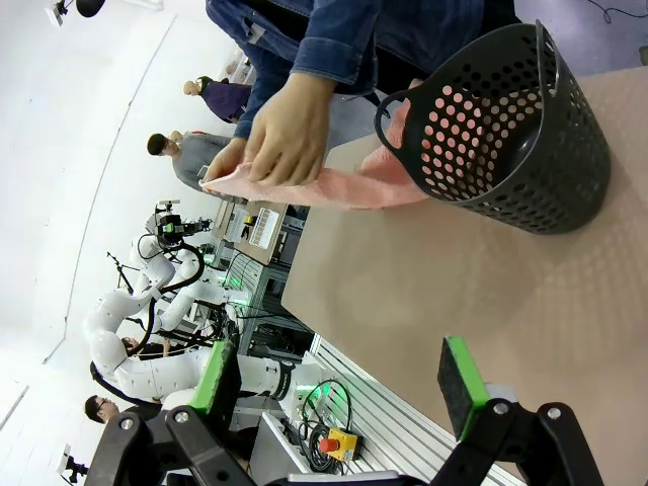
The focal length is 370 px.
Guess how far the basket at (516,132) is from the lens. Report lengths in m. 0.506 meters from the camera.
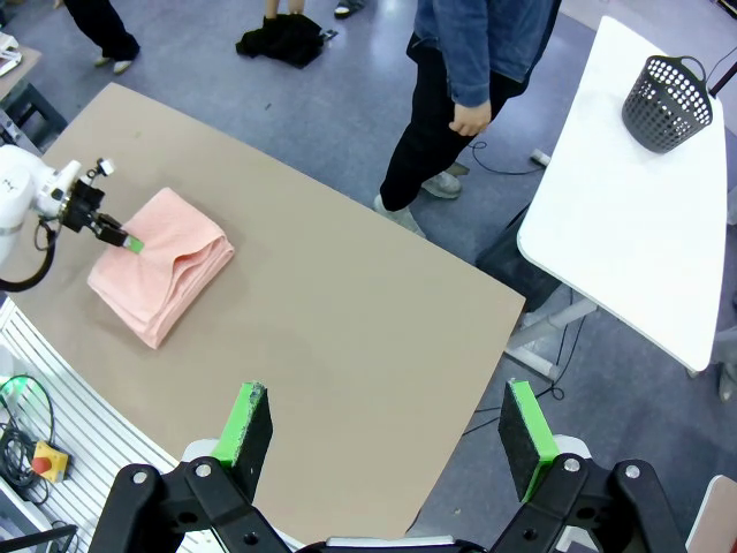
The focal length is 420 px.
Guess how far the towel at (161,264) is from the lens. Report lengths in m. 0.681 meters from the camera.
